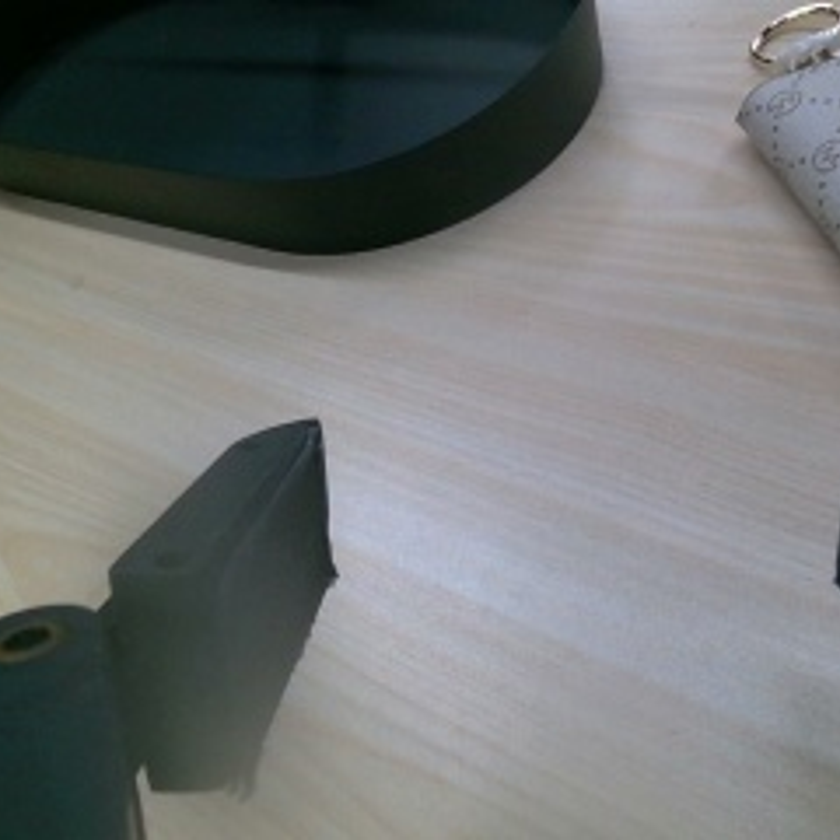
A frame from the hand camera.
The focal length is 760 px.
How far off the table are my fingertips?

The drop is 0.052 m.

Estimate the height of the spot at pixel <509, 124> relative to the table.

Its height is 0.021 m.

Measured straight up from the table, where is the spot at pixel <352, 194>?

Its height is 0.021 m.

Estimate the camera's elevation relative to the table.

The camera is at 0.148 m.

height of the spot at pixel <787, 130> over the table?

Its height is 0.017 m.

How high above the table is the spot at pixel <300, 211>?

Its height is 0.018 m.

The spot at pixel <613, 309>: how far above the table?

It's 0.000 m up.

